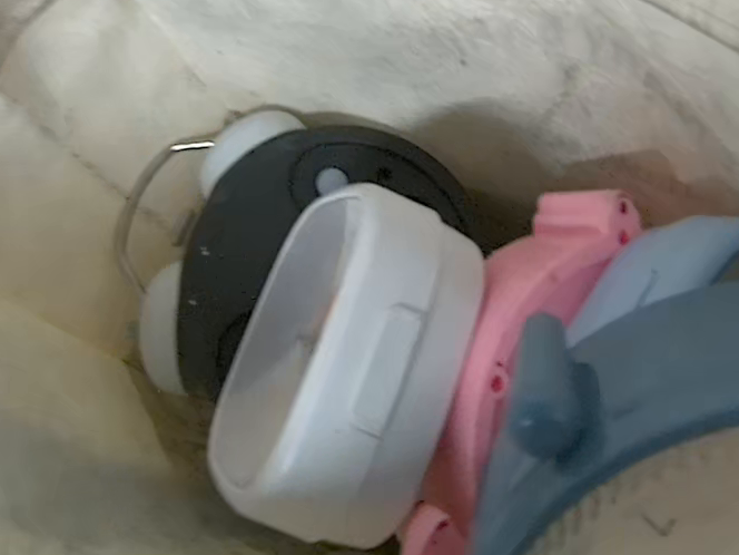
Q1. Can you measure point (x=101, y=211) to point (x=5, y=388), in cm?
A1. 7.6

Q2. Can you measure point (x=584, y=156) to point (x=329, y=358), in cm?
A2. 11.0

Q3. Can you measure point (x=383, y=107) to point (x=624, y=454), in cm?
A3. 18.1

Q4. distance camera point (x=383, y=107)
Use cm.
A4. 27.2

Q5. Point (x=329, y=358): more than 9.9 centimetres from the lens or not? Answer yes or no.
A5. Yes.

